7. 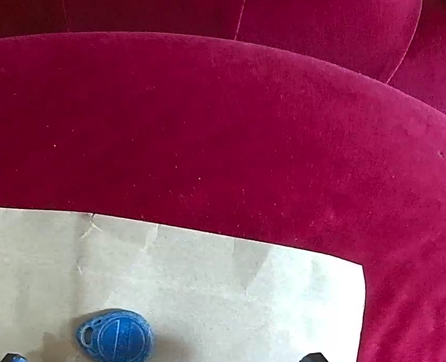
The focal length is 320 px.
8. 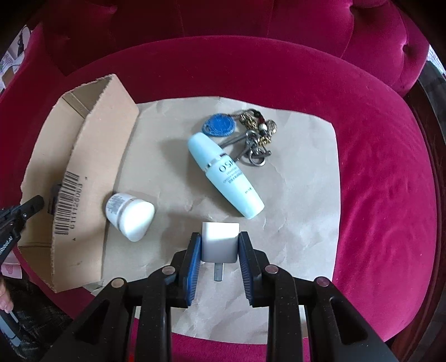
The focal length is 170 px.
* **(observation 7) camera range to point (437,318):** 6.7 inches
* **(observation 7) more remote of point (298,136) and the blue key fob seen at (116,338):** Point (298,136)
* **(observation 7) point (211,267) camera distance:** 5.6 inches
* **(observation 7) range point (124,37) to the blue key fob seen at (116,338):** 9.1 inches
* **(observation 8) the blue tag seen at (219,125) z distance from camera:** 6.4 inches
